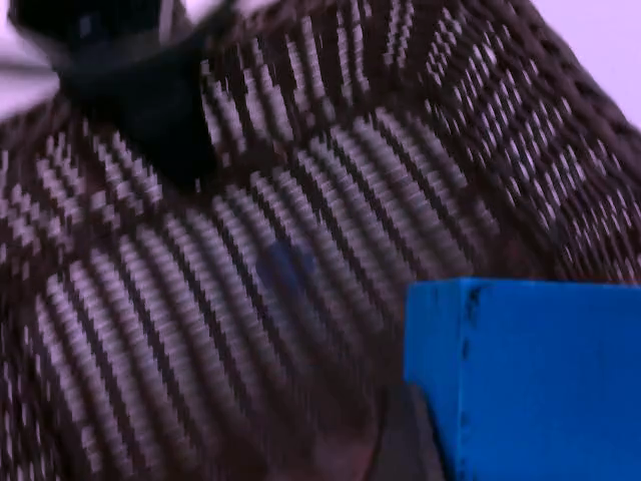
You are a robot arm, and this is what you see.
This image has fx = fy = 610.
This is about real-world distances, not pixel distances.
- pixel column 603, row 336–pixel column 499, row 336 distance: 1.6 cm.
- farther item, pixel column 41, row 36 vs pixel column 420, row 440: Pixel column 41, row 36.
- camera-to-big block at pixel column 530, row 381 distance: 9.5 cm.
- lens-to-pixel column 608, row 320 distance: 9.5 cm.
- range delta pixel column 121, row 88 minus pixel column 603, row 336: 11.8 cm.
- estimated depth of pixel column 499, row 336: 9.5 cm.
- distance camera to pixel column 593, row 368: 9.5 cm.
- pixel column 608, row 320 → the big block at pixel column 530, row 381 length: 1.5 cm.
